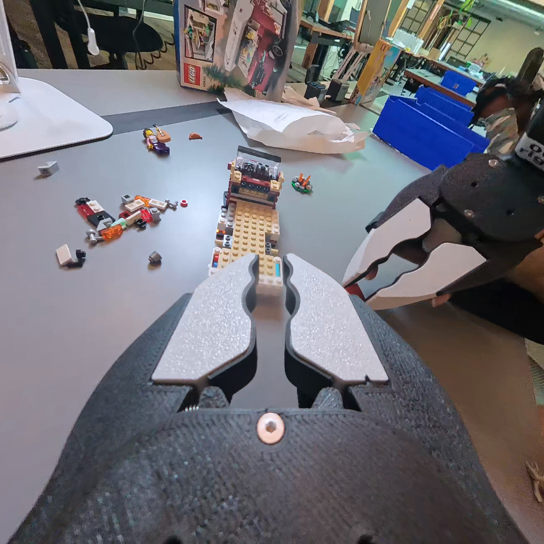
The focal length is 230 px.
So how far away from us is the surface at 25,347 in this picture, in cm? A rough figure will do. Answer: approx. 14 cm
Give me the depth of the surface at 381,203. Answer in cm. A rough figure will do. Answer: approx. 39 cm
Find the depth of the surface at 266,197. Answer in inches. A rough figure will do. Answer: approx. 10 in
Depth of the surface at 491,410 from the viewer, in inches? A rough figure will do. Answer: approx. 8 in
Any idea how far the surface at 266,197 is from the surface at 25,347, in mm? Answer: approx. 224 mm
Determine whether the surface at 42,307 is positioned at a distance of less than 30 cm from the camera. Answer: yep
